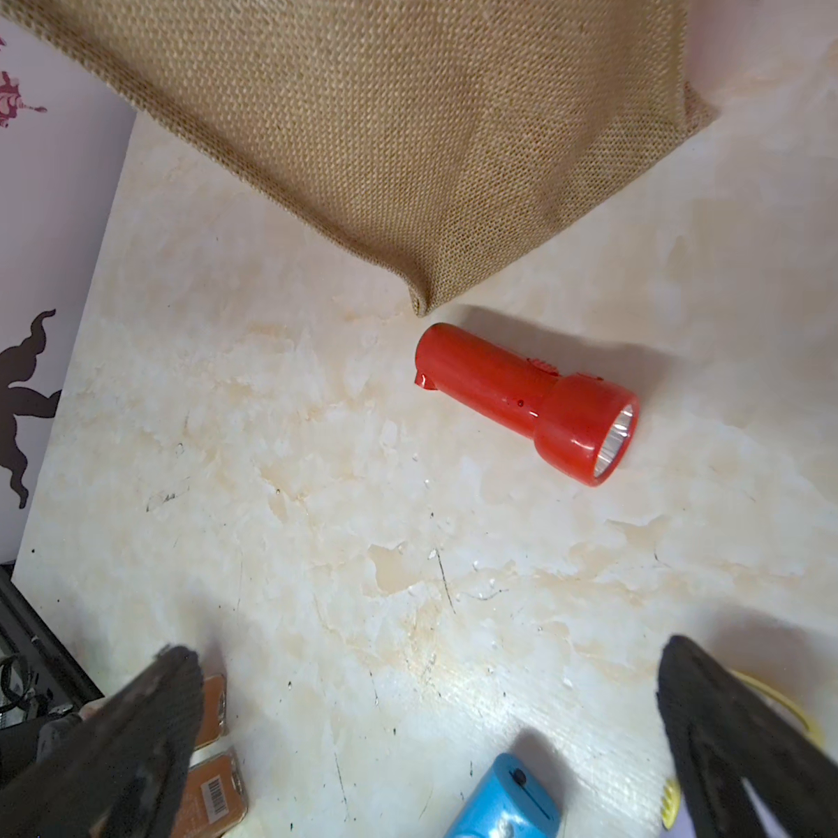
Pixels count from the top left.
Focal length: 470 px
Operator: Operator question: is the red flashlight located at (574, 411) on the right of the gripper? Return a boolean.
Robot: True
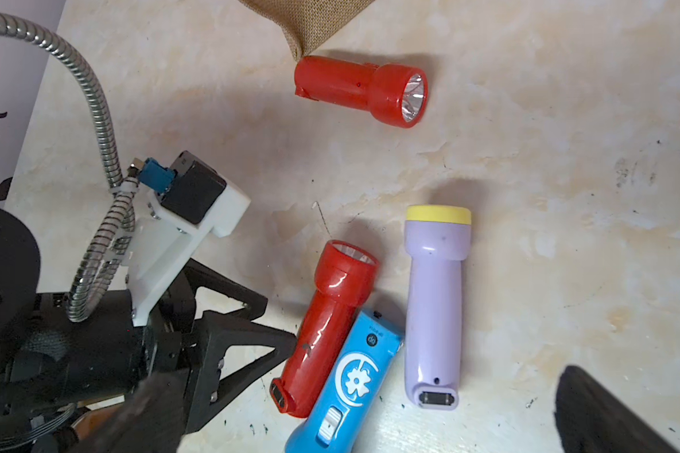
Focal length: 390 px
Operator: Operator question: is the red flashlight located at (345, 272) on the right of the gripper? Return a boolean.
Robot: False
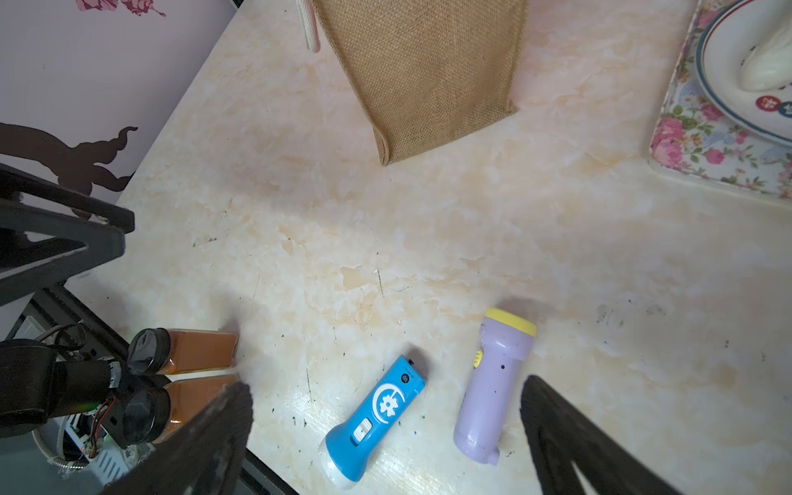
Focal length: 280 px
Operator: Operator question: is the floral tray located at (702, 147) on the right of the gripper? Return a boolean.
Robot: True
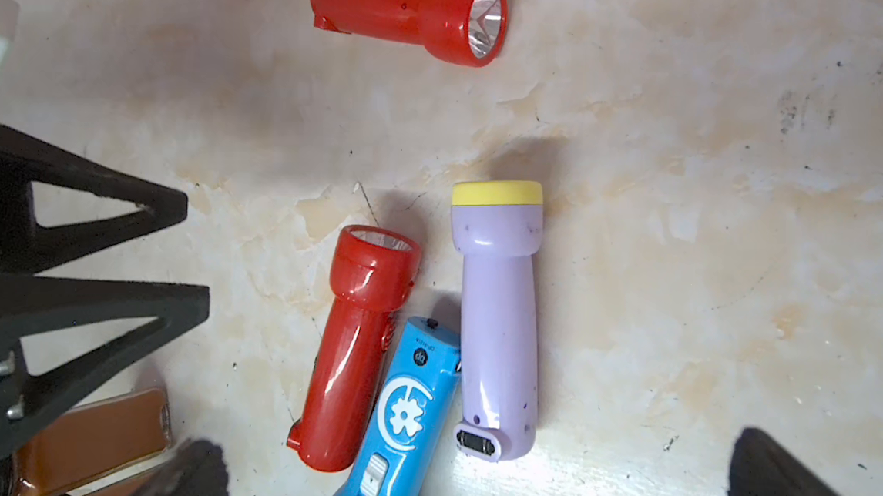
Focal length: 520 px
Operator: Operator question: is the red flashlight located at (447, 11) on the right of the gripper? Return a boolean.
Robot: False
